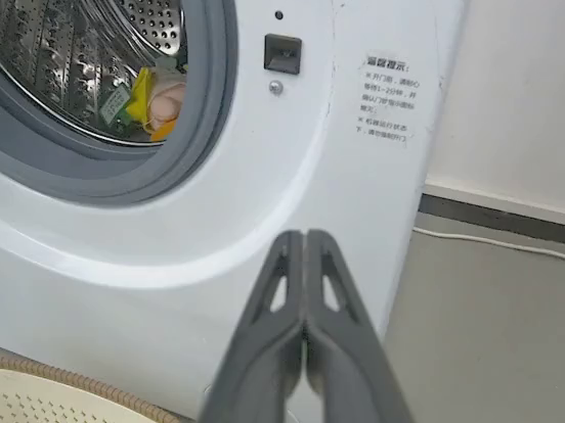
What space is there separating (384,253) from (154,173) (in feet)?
0.610

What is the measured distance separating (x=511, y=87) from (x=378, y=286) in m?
0.548

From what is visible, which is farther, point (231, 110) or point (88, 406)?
point (88, 406)

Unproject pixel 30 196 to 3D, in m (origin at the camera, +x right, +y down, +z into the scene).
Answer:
(-0.237, -0.014, 0.471)

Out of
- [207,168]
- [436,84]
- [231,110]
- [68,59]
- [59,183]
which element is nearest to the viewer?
[436,84]

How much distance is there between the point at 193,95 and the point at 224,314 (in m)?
0.195

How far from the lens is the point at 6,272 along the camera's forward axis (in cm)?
52.9

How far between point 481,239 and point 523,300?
0.136m

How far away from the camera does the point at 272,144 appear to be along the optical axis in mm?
340

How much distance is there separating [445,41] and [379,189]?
0.096 m

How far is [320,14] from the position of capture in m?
0.277

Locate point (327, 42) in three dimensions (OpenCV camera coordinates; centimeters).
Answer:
(2.5, -9.7, 28.4)

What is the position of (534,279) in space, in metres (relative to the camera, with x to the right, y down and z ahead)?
(0.411, 0.111, 0.805)

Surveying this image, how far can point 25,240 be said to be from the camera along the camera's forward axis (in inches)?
19.84

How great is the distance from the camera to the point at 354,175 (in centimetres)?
30.8

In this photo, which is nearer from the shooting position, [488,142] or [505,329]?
[505,329]

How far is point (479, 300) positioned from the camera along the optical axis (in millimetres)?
771

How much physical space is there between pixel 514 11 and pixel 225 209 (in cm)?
56.1

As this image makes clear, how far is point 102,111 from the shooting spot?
2.049ft

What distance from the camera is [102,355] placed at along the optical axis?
0.562m

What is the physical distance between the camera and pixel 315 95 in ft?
1.001

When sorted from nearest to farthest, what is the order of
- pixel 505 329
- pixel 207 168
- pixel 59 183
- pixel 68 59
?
pixel 207 168 → pixel 59 183 → pixel 68 59 → pixel 505 329
